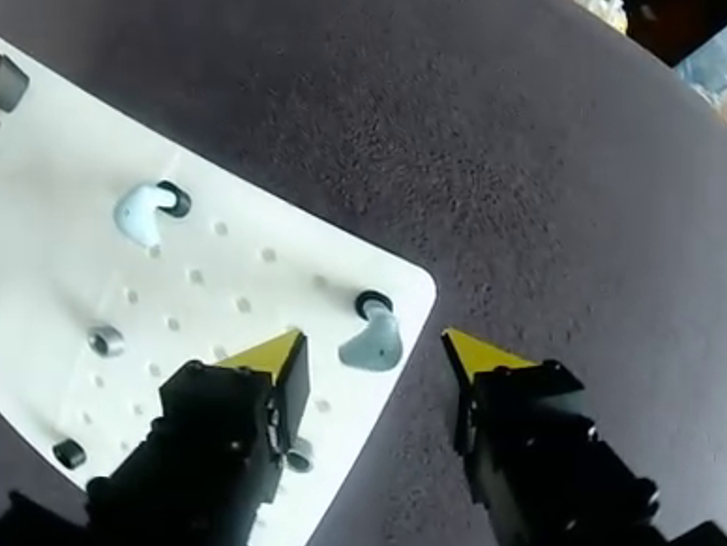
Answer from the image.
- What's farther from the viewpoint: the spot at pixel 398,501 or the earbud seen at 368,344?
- The spot at pixel 398,501.
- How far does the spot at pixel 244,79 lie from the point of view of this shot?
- 14.8 centimeters.
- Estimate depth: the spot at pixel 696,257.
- 16.4 centimeters.
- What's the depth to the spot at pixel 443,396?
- 14.8 centimeters.
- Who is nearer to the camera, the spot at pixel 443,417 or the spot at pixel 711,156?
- The spot at pixel 443,417.
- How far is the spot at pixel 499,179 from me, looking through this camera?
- 15.5 centimeters.
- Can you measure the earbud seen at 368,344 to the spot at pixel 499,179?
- 9.2 centimeters.
